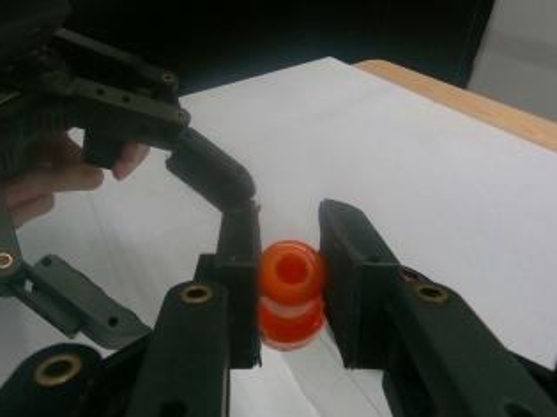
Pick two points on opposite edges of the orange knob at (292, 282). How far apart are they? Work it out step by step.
Real size ≈ 2.7 cm
Endpoints: (292, 241), (292, 348)
Size in the image = 348 - 241 = 107 px
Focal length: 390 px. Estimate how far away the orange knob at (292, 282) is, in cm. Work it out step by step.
Depth = focal length × real size / size in the image = 390 × 2.7 / 107 = 9.8 cm
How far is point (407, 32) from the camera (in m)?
1.02
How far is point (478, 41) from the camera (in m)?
1.43
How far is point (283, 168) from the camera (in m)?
0.36
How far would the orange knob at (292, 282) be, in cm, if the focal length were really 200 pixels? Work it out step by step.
Depth = focal length × real size / size in the image = 200 × 2.7 / 107 = 5.0 cm
